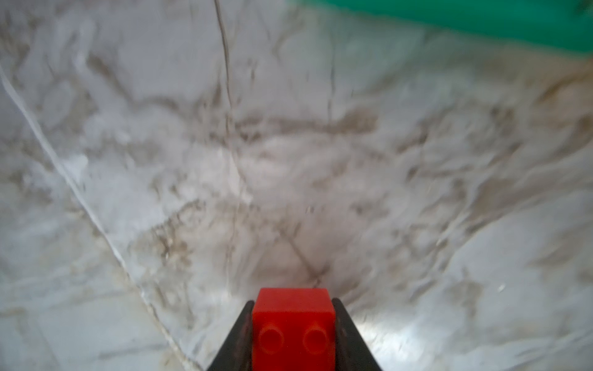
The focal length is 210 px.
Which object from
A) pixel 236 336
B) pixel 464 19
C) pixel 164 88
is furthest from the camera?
pixel 164 88

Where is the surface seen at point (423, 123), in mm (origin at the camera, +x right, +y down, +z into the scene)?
(67, -34, 107)

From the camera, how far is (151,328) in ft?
0.427

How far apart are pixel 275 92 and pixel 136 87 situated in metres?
0.087

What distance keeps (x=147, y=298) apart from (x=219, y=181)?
0.274ft

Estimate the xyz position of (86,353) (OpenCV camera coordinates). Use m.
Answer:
(-0.137, 0.099, 0.137)

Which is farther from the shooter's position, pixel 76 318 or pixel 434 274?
pixel 76 318

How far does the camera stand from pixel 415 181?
10.8 cm

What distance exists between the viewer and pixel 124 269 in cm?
13.1

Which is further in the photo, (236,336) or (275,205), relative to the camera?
(275,205)

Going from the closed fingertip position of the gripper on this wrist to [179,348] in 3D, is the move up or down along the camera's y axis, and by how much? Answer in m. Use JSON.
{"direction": "down", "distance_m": 0.039}

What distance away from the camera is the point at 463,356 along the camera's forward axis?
10.7cm

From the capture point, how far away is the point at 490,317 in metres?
0.105

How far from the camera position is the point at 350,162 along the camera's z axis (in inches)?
4.42

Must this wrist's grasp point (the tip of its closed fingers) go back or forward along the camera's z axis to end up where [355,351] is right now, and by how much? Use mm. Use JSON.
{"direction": "back", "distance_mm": 32}

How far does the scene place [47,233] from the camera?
0.138m

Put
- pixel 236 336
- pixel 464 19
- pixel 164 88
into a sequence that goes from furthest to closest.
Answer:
pixel 164 88 > pixel 464 19 > pixel 236 336

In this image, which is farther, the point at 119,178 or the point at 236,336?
the point at 119,178

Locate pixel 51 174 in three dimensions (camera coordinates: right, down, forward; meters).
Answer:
(-0.160, -0.012, 0.137)

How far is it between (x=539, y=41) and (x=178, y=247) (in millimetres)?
213

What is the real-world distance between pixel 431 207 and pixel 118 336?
20.2cm

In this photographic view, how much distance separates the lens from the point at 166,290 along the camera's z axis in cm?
12.8

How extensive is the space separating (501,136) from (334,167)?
8.3cm

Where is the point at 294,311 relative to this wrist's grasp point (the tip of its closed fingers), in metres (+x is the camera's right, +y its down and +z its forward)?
(0.001, -0.012, -0.022)

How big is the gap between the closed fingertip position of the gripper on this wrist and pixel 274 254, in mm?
31

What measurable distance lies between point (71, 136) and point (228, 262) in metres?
0.128

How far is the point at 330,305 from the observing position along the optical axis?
0.259 feet
